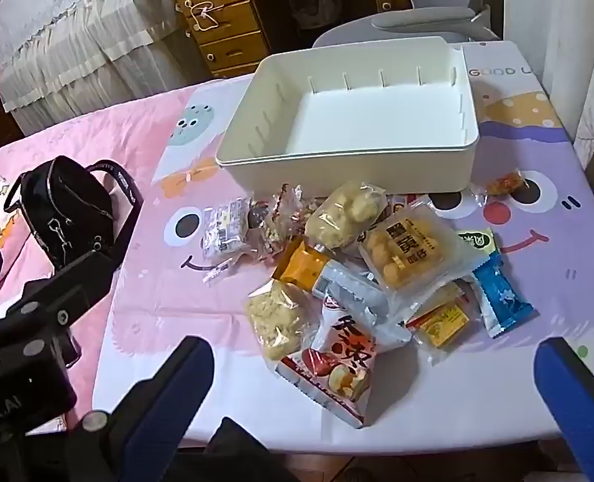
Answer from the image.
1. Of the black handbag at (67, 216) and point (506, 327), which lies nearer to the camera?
Point (506, 327)
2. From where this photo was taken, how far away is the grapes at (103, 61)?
No grapes visible
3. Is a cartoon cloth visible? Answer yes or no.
Yes
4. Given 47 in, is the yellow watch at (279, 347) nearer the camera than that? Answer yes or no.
Not in view
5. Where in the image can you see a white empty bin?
(348, 167)
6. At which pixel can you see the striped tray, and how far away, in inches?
No striped tray in this image
